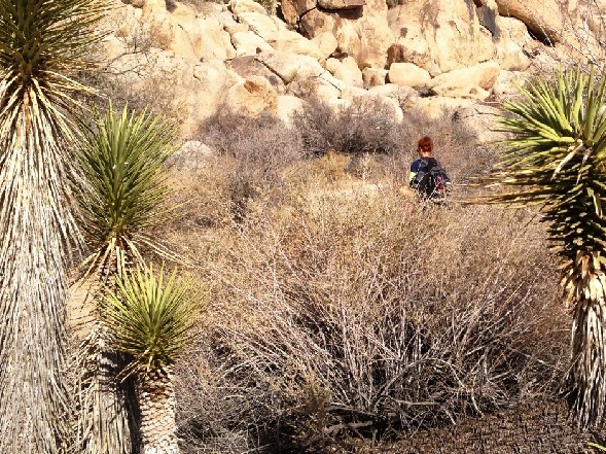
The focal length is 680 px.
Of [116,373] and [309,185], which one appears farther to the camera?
[309,185]

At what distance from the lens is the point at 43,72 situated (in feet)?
14.7

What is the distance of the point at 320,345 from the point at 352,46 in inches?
904

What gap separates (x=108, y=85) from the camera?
14.2 m

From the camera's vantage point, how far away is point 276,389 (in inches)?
206

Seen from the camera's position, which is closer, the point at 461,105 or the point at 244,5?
the point at 461,105

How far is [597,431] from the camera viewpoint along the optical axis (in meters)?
2.97

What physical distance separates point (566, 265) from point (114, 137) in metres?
3.08

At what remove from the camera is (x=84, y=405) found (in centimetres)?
474

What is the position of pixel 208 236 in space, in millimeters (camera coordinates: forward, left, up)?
(8073, 1078, -109)

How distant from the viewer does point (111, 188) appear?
470 centimetres

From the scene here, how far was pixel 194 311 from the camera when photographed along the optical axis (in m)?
4.60

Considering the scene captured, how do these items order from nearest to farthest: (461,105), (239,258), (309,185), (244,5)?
(239,258)
(309,185)
(461,105)
(244,5)

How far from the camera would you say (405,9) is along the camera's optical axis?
93.6 ft

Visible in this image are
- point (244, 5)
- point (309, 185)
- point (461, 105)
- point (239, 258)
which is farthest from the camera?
point (244, 5)

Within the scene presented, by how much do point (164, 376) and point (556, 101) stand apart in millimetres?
2996

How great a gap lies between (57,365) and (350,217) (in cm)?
302

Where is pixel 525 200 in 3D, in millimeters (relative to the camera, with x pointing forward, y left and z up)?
(2935, -983, 119)

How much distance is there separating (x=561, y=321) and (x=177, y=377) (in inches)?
124

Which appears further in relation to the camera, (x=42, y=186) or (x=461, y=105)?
(x=461, y=105)

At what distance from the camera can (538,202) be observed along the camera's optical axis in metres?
2.91

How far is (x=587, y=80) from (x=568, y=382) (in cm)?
149

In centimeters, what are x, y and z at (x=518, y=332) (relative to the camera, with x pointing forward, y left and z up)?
(509, -165, -81)
